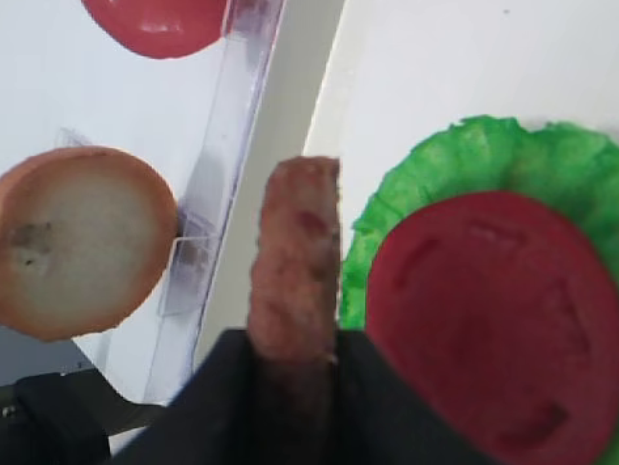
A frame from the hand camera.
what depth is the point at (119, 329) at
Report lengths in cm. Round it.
The point at (119, 329) sits about 40 cm away.
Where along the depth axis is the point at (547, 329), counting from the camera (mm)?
Roughly 164 mm.
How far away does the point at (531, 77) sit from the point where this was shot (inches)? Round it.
8 in, roughly.
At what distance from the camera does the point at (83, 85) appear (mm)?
Looks like 412 mm.
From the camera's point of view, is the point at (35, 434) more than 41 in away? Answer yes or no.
no
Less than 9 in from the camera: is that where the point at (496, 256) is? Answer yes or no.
yes
